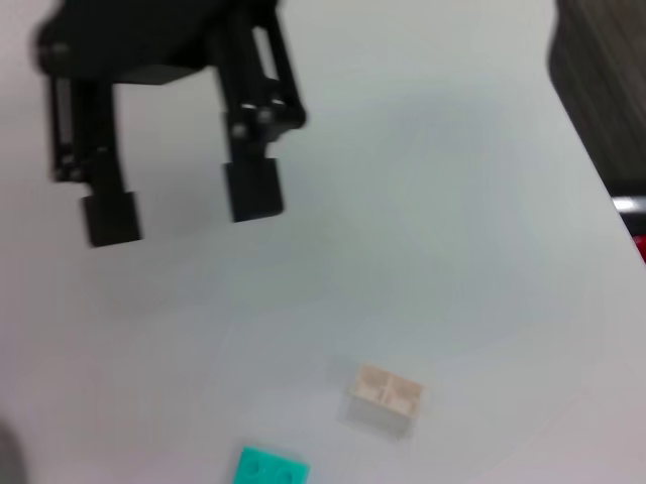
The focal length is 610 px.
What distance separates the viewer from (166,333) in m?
0.314

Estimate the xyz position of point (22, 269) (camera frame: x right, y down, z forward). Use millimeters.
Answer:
(-161, 13, 339)

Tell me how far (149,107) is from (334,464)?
9.04 inches

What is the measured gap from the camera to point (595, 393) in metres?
0.276

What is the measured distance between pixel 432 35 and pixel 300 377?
211mm

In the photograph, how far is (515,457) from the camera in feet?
0.887

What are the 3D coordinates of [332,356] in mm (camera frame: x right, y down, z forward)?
(8, 54, 298)

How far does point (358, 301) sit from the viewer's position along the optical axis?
306mm

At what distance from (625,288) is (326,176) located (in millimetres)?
157

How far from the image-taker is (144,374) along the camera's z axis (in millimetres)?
307

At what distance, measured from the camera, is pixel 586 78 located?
1.124 m

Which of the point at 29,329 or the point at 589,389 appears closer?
the point at 589,389

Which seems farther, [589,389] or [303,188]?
[303,188]

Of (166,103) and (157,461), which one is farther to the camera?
(166,103)

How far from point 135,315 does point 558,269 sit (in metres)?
0.213

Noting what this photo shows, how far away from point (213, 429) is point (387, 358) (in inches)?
3.50

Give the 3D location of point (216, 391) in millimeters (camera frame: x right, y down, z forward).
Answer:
(-49, 71, 299)

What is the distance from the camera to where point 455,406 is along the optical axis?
0.924 ft

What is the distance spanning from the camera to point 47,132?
1.223ft

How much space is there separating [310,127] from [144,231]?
0.109 metres

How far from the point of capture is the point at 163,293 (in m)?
0.322
